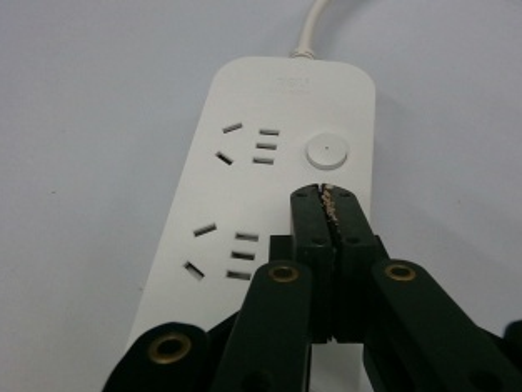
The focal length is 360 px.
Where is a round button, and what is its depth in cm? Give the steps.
Location: (326, 147)
Opposite edges: (307, 151), (347, 151)
Size in the image = 347 − 307 = 40 px
Real size ≈ 1.4 cm
Depth = focal length × real size ÷ size in the image = 360 × 1.4 ÷ 40 = 12.6 cm
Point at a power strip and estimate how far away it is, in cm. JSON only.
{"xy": [284, 137], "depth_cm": 13.4}
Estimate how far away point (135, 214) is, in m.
0.156
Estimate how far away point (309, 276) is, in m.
0.069
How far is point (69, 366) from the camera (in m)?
0.128
